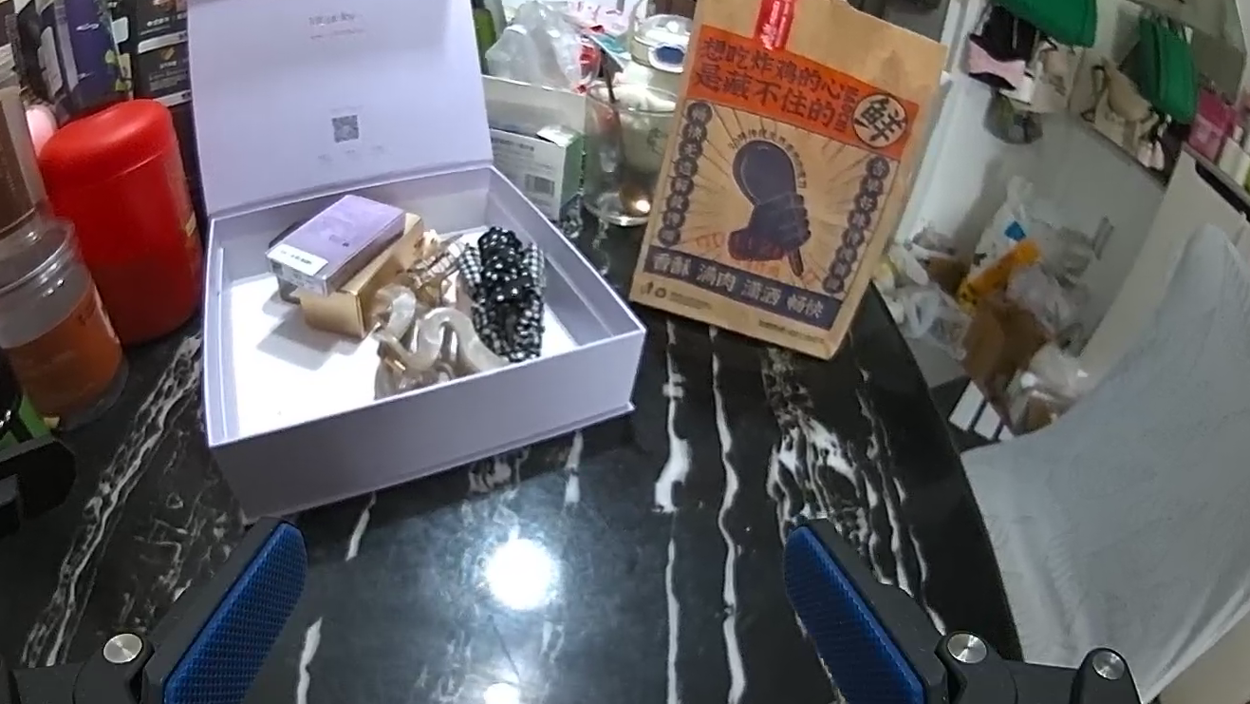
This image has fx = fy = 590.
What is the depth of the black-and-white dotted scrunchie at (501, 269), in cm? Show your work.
True span ~ 4.5 cm
Edges: (468, 294), (543, 294)
Span in pixels = 543 - 468 = 75 px
Depth = focal length * true span / span in pixels = 590 * 4.5 / 75 = 35.4 cm
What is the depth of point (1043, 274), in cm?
134.0
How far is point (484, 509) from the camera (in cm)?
28.0
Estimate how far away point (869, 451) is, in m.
0.32
